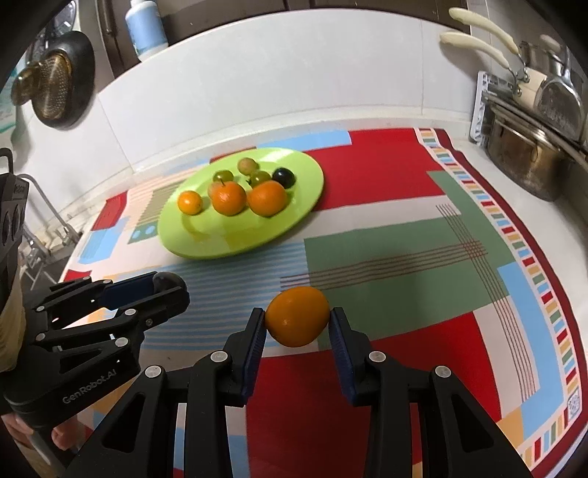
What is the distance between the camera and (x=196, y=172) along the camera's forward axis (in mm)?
315

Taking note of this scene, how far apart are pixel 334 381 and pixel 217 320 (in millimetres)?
105

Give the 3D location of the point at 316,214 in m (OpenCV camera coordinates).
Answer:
(0.020, -0.040, 0.236)

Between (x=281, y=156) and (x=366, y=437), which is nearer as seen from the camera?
(x=366, y=437)

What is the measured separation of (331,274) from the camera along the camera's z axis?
0.187 m

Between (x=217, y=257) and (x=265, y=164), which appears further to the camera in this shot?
(x=265, y=164)

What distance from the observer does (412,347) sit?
0.446ft

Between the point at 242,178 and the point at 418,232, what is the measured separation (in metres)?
0.237

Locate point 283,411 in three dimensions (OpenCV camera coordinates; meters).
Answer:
(-0.009, 0.105, 0.123)

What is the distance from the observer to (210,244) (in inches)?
8.47

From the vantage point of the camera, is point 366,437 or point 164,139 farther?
point 164,139

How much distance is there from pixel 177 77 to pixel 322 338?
16.16 inches

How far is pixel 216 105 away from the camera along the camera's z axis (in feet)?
0.972

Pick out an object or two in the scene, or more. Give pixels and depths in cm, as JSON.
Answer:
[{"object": "colourful patterned mat", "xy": [404, 257], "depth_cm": 18.5}, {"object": "dark fruit", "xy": [167, 280], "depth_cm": 13.8}, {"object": "lime green plate", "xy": [221, 246], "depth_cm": 20.6}, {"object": "orange fruit", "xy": [297, 321], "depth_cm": 10.5}]

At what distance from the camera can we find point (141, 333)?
98 millimetres

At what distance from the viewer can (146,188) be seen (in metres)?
0.351

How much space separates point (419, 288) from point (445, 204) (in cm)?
12.7

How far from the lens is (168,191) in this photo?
33.4 centimetres
